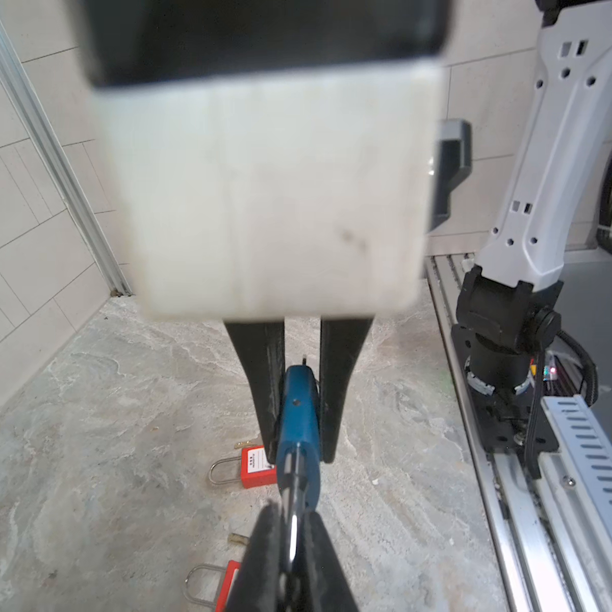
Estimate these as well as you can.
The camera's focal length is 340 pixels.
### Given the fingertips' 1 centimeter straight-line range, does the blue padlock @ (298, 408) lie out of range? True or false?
True

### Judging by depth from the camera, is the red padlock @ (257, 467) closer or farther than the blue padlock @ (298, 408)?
farther

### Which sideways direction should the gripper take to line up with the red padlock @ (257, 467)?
left

